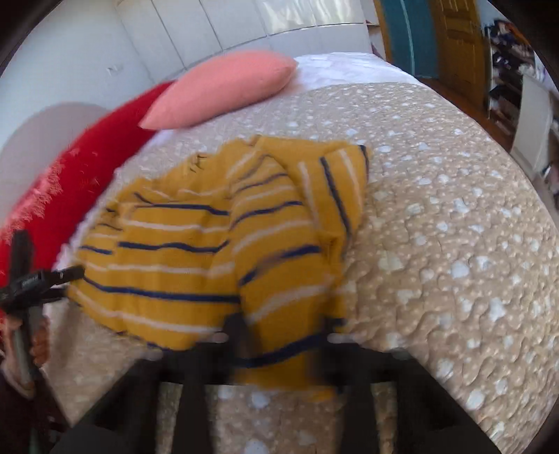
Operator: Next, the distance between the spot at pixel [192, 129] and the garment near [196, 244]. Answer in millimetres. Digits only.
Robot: 439
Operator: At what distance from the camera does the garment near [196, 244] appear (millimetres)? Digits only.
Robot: 155
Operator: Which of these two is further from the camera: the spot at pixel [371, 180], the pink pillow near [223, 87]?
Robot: pink pillow near [223, 87]
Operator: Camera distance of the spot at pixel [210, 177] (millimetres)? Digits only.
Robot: 254
